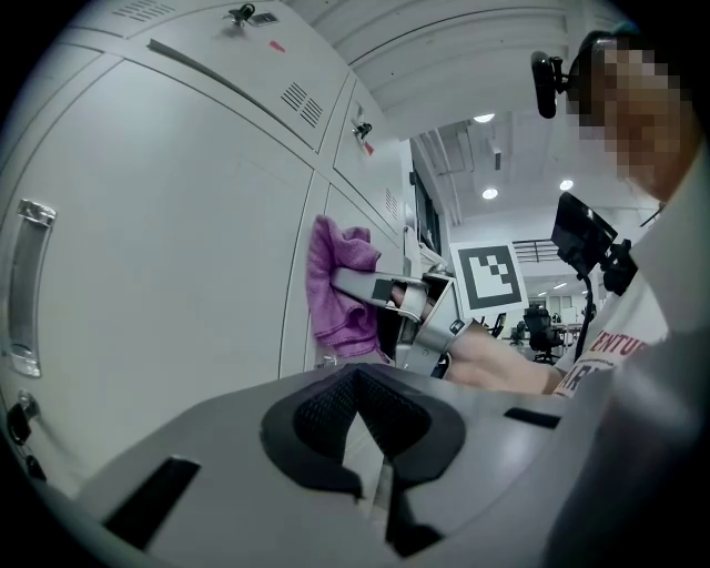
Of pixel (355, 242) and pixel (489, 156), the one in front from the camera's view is pixel (355, 242).
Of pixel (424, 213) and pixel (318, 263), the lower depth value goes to pixel (318, 263).
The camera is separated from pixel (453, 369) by 0.14 m.
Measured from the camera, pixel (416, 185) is 3.91 m away.
